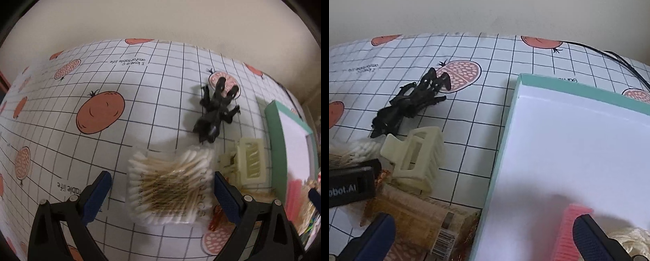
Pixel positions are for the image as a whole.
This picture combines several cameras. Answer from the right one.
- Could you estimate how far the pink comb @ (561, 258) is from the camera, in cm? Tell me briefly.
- Its depth is about 11.9 centimetres.
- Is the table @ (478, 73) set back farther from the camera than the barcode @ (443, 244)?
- yes
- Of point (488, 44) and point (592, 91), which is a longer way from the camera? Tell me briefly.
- Point (488, 44) is further.
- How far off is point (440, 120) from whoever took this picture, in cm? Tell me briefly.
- Depth: 22.5 centimetres.
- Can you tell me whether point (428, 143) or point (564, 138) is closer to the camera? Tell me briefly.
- Point (428, 143) is closer to the camera.
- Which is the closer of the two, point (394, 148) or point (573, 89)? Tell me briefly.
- Point (394, 148), I think.
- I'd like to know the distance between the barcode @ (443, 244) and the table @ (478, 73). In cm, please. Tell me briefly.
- I'd say 20.9 centimetres.
